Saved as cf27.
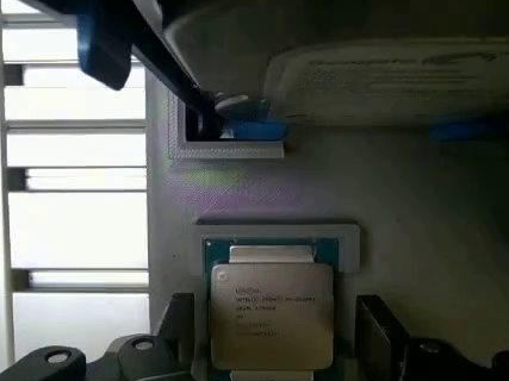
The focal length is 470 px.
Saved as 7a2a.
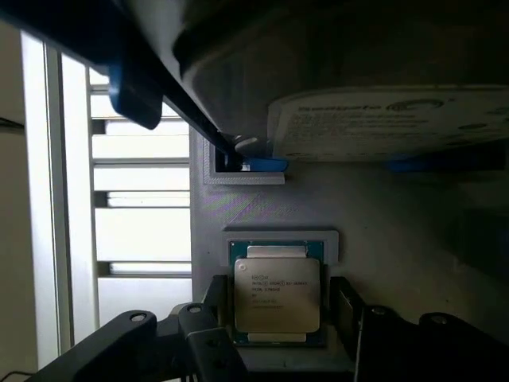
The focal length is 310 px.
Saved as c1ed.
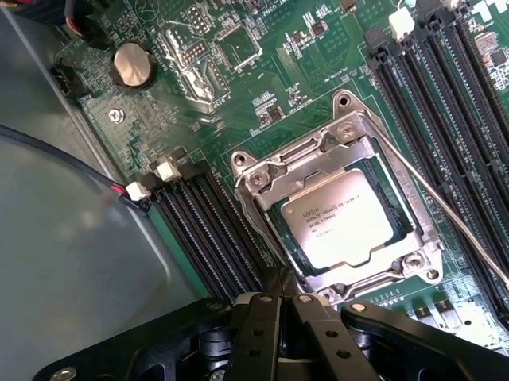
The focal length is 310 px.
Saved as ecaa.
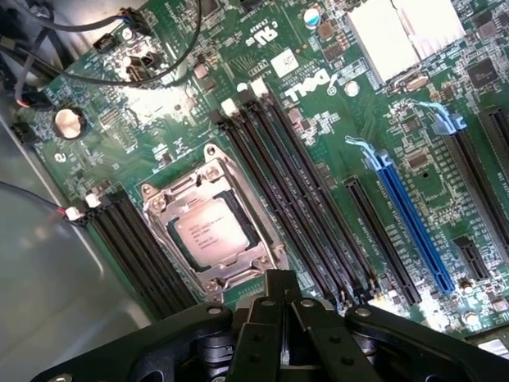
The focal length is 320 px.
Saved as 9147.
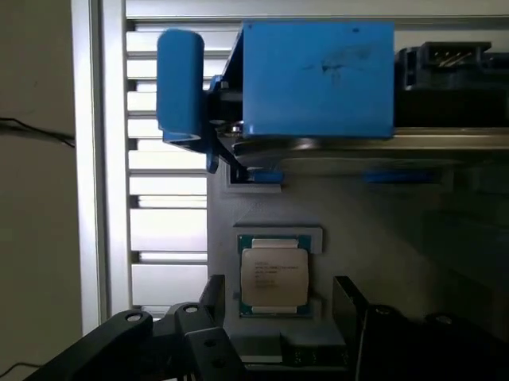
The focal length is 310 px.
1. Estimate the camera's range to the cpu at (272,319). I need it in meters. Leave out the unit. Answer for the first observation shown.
0.157
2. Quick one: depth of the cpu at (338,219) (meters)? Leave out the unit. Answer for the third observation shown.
0.148
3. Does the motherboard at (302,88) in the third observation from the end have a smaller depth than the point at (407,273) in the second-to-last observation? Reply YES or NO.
YES.
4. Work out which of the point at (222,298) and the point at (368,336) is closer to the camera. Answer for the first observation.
point at (368,336)
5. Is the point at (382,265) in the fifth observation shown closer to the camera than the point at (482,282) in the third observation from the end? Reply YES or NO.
NO.
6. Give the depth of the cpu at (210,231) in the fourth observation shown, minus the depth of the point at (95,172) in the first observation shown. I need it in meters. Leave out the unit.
0.044
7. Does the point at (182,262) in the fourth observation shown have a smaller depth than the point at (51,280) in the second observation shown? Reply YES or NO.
NO.
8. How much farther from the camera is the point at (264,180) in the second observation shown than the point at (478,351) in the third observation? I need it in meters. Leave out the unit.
0.044
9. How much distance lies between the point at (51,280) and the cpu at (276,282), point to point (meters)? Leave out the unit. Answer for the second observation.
0.124
